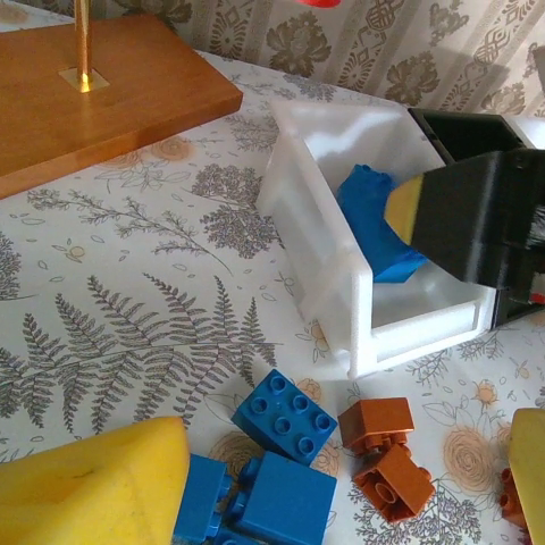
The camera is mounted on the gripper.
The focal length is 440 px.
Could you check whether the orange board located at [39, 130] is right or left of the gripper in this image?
Left.
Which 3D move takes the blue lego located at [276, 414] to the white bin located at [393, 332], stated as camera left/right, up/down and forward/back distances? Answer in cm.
Right 6.6 cm, up 4.0 cm, forward 3.0 cm.
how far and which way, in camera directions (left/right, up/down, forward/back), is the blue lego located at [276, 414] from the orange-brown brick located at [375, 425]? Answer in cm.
Left 5.3 cm, up 0.8 cm, back 0.7 cm.
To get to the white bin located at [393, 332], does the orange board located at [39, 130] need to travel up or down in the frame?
Down.
